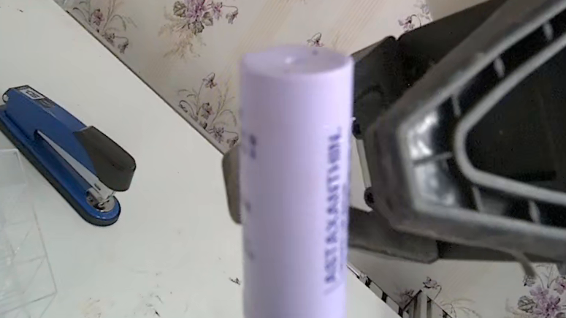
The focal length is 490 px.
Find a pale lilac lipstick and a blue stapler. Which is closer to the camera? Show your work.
Pale lilac lipstick: pixel (291, 187), depth ≈ 6.8 cm
Blue stapler: pixel (69, 155), depth ≈ 46.0 cm
Depths: 6.8 < 46.0
Closer: pale lilac lipstick
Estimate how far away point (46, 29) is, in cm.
65.1
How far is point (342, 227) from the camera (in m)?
0.07
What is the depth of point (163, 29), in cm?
79.6
